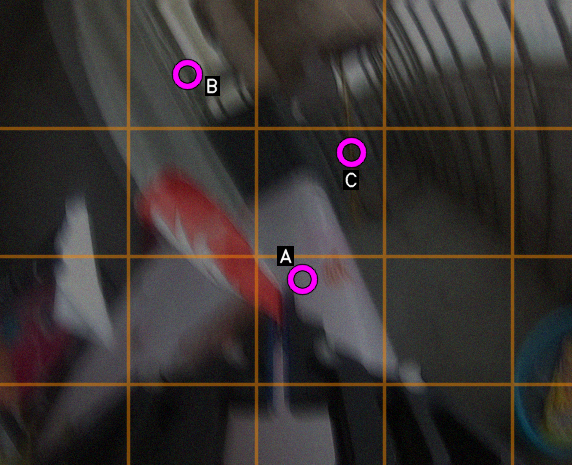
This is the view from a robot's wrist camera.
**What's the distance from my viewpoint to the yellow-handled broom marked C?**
The yellow-handled broom marked C sits about 51.3 in away.

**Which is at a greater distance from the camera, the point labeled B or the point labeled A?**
The point labeled B sits farther back.

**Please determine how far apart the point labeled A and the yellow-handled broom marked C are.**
Roughly 43.6 in.

